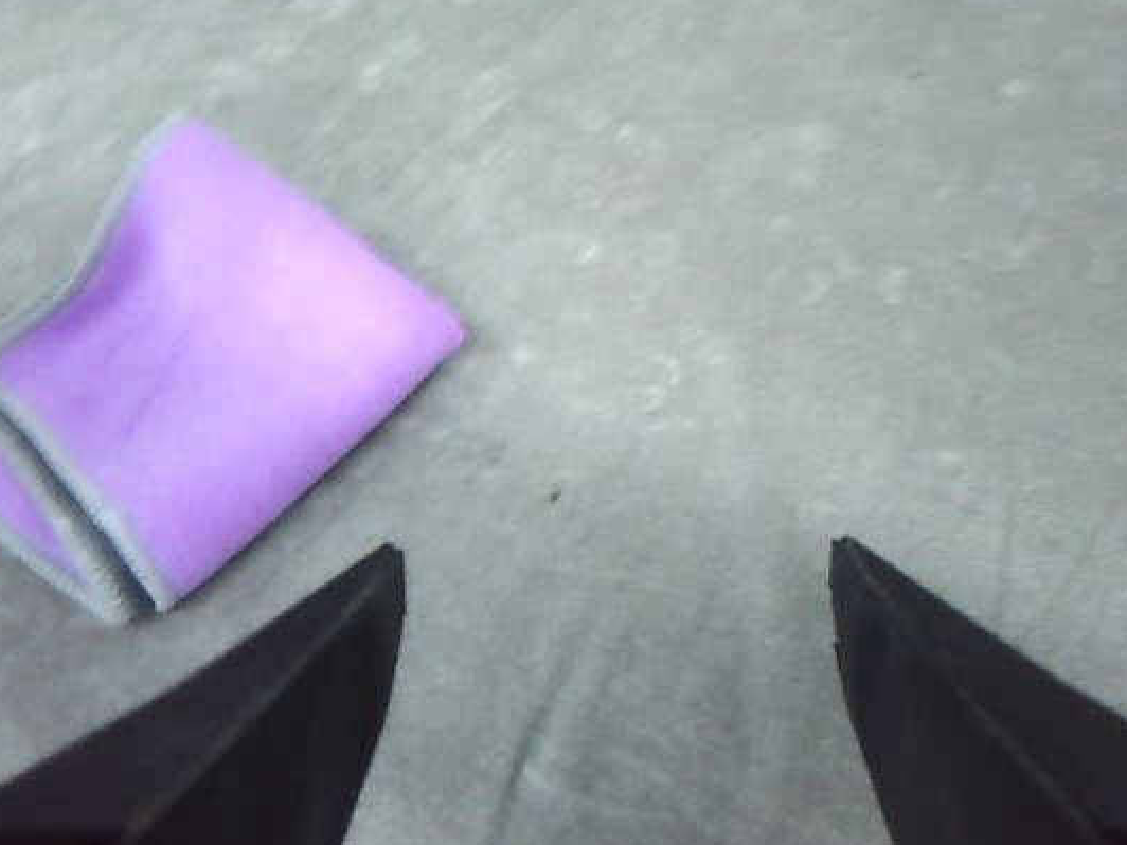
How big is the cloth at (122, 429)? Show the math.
True size ~ 14.5 cm
Edges: (7, 551), (330, 212)
Size in the image = sqrt((330 - 7)**2 + (551 - 212)**2) = 468 px
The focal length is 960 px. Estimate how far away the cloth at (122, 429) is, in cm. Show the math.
Distance from the camera = focal length * true size / size in the image = 960 * 14.5 / 468 = 29.7 cm
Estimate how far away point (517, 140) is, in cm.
39.6
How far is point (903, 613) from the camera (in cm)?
10.2
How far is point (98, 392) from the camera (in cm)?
31.3
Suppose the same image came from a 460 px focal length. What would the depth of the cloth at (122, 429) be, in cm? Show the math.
Distance from the camera = focal length * true size / size in the image = 460 * 14.5 / 468 = 14.3 cm
